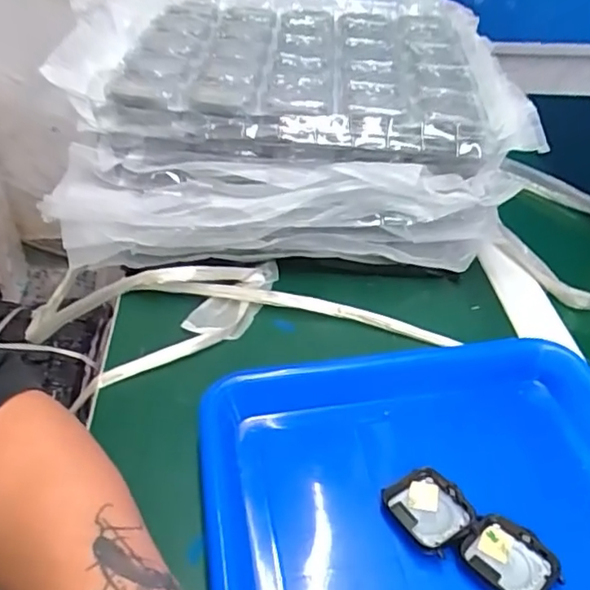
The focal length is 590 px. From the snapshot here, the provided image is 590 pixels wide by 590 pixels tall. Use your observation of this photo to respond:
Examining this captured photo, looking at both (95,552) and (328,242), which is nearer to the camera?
(95,552)

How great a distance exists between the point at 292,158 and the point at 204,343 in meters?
0.150

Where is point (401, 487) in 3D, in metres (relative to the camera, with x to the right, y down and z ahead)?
(0.059, 0.108, 0.322)

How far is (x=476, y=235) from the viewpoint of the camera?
454 mm

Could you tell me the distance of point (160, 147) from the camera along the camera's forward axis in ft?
1.431

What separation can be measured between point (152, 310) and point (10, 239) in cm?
127.7

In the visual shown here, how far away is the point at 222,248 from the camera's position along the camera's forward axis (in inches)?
18.21

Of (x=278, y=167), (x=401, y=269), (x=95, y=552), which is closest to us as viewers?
(x=95, y=552)

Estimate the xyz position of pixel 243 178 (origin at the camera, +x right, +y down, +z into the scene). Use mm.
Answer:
(-39, -86, 442)

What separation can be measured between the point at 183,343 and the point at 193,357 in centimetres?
1.2

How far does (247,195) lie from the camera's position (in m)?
0.444

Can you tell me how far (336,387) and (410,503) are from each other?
0.283 feet

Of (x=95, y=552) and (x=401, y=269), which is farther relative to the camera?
(x=401, y=269)

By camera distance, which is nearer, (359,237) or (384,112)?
(384,112)

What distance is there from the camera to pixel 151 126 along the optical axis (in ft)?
1.399

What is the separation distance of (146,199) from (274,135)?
10.9 centimetres

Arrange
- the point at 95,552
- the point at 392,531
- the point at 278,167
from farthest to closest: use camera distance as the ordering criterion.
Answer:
the point at 278,167, the point at 392,531, the point at 95,552

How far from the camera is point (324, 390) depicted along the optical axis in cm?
37.1

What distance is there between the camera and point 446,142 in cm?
41.8

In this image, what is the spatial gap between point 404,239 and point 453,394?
0.137 metres

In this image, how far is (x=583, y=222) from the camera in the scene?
23.68 inches

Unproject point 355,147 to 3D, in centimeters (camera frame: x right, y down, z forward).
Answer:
(4.4, -10.6, 42.7)

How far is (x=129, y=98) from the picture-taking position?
426 mm
